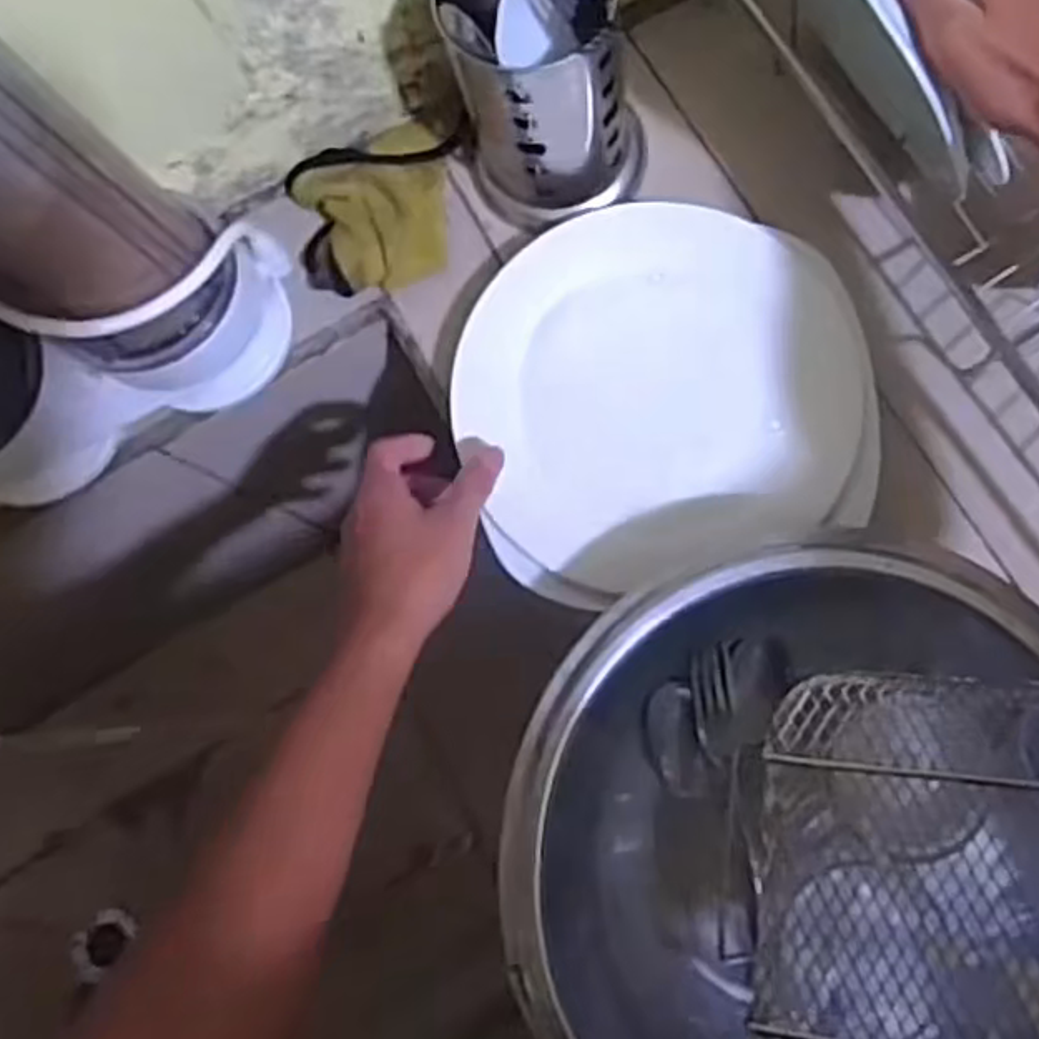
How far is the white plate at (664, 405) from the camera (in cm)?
62.8
